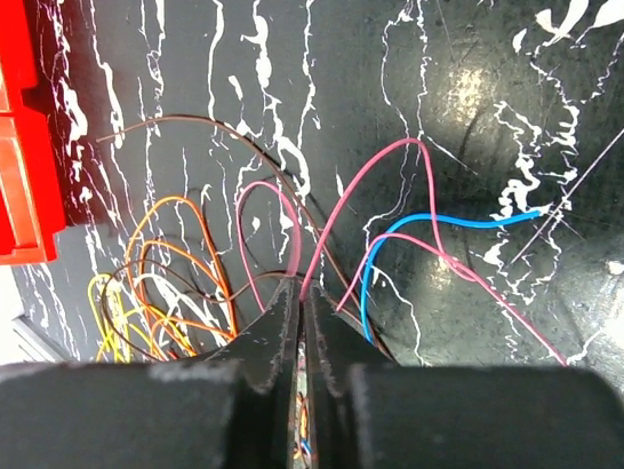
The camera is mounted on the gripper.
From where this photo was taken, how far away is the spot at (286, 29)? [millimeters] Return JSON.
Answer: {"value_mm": 180}
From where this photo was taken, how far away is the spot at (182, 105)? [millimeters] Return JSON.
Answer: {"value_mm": 235}
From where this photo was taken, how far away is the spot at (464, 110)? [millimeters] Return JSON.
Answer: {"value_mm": 149}
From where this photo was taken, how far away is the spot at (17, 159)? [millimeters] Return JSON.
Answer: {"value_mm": 310}
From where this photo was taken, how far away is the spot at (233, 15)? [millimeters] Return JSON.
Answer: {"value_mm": 193}
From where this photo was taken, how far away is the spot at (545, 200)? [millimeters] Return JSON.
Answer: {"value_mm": 144}
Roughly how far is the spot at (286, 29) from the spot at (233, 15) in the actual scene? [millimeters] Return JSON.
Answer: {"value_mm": 30}
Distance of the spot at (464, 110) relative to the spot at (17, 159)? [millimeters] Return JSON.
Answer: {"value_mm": 305}
